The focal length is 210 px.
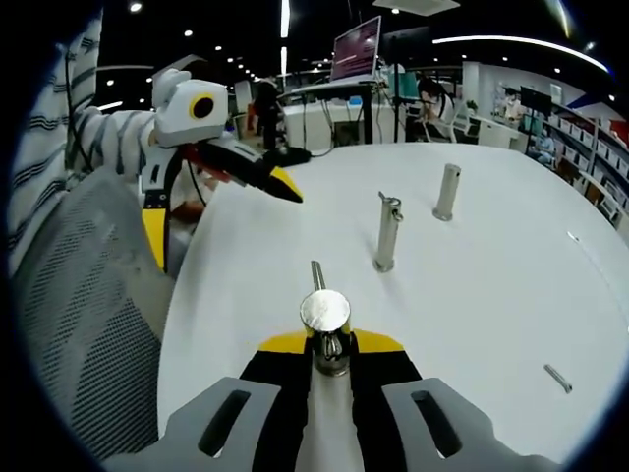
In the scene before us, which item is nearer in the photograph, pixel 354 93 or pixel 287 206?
pixel 287 206

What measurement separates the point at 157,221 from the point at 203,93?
0.12 metres

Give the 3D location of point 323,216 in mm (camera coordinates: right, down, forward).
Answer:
(-1, -27, 242)

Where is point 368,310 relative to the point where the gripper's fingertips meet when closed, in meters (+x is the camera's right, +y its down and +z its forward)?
(0.028, -0.011, 0.018)

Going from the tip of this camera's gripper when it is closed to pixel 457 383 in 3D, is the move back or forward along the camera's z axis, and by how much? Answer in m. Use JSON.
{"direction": "back", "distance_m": 0.037}

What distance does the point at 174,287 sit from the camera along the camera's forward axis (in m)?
0.18

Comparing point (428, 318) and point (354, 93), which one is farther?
point (354, 93)

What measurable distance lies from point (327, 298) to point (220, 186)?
1.218ft

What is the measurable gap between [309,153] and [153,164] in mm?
323

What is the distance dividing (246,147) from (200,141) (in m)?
0.06

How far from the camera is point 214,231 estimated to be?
241 millimetres

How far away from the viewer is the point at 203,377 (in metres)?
0.10

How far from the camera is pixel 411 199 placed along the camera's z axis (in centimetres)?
26.0

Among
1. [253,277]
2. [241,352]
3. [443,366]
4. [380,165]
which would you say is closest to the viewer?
[443,366]

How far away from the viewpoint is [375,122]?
171.7 cm

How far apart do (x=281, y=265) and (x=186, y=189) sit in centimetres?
58.7

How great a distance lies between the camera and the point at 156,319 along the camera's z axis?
0.488ft

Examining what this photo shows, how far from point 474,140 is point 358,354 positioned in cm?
376.8

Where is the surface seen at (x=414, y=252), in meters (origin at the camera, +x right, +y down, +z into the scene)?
(0.085, 0.011, 0.184)

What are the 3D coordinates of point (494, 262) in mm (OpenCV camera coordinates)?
(174, 22, 160)

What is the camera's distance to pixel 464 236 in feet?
0.63

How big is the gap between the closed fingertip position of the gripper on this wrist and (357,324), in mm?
22

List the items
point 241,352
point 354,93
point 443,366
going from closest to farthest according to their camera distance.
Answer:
1. point 443,366
2. point 241,352
3. point 354,93

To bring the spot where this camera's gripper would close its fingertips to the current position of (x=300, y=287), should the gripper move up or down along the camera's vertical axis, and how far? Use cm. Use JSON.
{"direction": "up", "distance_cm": 2.3}

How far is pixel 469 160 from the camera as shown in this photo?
397 mm

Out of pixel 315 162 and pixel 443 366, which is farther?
pixel 315 162

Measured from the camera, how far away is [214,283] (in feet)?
0.57
